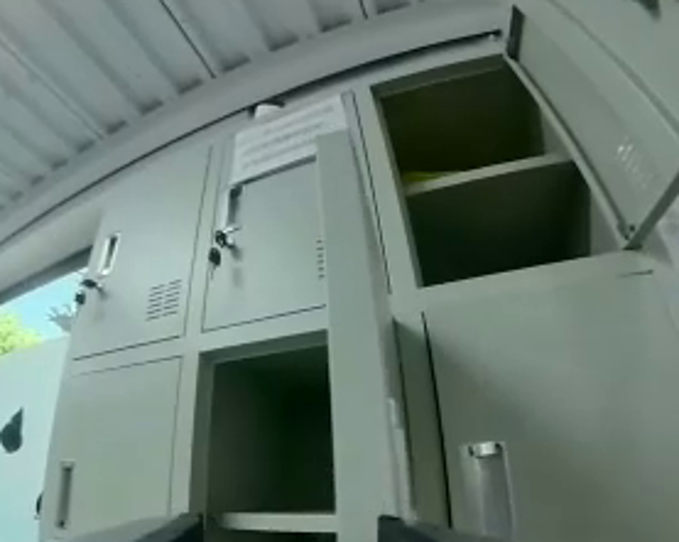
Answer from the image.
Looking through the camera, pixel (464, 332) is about 378 millimeters away.
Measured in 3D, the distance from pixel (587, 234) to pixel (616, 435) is 370 millimeters.
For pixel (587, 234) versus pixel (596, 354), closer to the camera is pixel (596, 354).
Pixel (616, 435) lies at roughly 283 millimeters from the camera.
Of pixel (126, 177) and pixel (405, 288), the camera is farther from pixel (126, 177).
